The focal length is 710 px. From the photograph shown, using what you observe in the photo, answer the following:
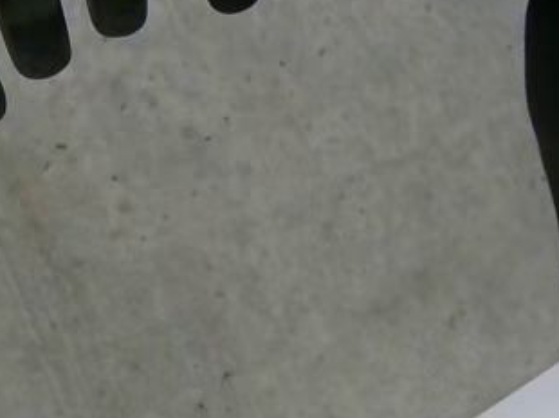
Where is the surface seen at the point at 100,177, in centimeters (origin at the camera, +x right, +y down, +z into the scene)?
(-16.8, -2.9, 66.4)

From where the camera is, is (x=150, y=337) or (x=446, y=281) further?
(x=446, y=281)

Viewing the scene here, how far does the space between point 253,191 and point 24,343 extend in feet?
0.894

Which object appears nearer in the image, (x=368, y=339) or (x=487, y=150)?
(x=368, y=339)

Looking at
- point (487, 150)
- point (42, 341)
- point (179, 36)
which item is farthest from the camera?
point (487, 150)

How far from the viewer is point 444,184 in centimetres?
85.2

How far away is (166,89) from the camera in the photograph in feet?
2.365

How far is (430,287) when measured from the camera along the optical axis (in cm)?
80.2

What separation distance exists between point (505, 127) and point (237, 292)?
44.0 centimetres

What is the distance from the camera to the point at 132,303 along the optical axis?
0.644 meters

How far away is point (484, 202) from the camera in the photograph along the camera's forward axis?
0.873 m

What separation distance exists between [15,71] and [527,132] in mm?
630

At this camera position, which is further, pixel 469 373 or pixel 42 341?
pixel 469 373

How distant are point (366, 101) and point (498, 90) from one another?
0.209 meters

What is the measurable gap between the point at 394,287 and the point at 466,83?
295 millimetres

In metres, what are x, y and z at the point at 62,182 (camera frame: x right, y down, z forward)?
(-0.199, -0.023, 0.646)

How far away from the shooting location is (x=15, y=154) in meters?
0.634

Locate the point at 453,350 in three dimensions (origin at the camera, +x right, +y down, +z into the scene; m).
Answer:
(0.195, 0.160, 0.792)

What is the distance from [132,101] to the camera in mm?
701

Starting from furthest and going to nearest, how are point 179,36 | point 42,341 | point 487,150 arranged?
point 487,150 > point 179,36 > point 42,341

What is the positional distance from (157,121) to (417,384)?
1.279 feet

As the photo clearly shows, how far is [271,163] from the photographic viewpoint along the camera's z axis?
2.469 feet

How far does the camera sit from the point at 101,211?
0.655 meters
